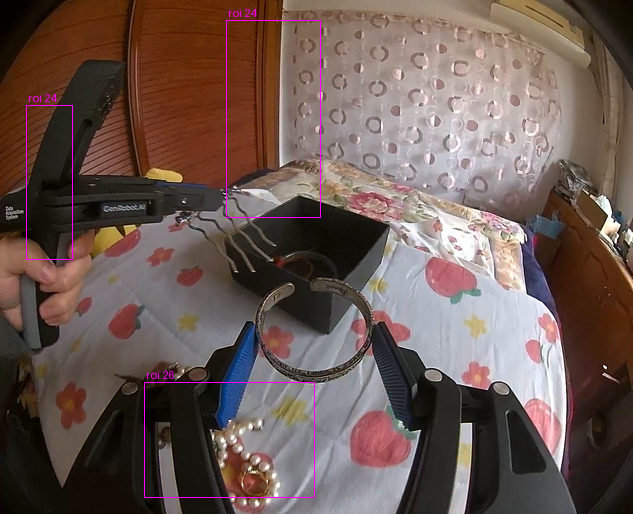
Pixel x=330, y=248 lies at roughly 30.1 cm from the camera.
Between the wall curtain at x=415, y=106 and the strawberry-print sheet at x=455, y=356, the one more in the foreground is the strawberry-print sheet.
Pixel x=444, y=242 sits 82.0 cm from the camera.
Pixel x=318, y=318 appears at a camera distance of 20.4 cm.
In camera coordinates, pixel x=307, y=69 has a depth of 158.6 cm.
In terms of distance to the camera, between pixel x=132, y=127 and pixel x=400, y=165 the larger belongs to pixel x=400, y=165.
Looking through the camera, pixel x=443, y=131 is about 145.8 cm away.
